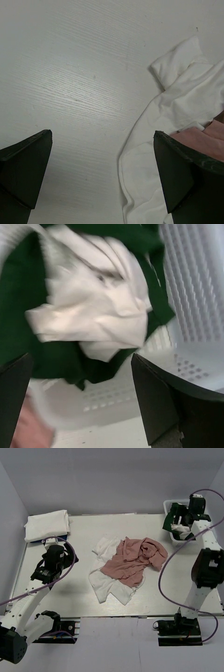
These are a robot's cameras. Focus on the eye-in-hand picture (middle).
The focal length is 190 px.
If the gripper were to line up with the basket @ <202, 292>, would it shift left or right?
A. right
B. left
A
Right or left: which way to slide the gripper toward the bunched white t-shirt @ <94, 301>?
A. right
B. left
A
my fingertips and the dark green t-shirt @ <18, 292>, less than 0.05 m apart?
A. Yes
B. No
B
